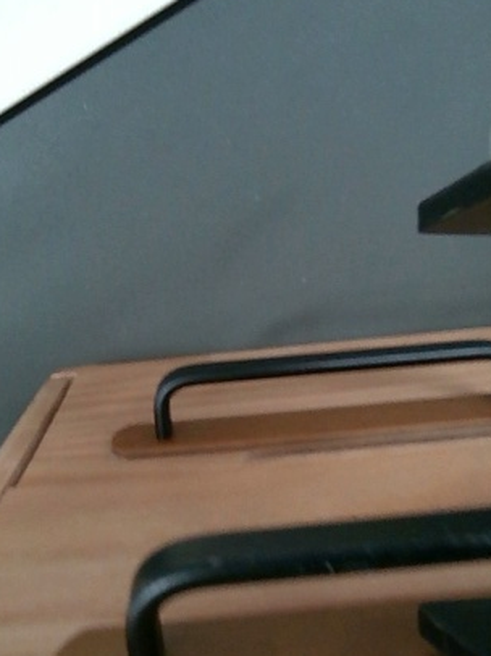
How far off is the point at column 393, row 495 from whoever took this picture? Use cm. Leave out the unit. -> 21.8
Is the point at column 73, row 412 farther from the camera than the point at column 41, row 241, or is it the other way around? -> point at column 41, row 241
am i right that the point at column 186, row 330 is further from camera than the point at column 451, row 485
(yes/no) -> yes
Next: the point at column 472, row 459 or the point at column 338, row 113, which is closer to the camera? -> point at column 472, row 459
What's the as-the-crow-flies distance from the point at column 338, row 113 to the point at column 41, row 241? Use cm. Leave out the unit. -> 19.4
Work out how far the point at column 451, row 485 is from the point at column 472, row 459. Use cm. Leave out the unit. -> 2.4
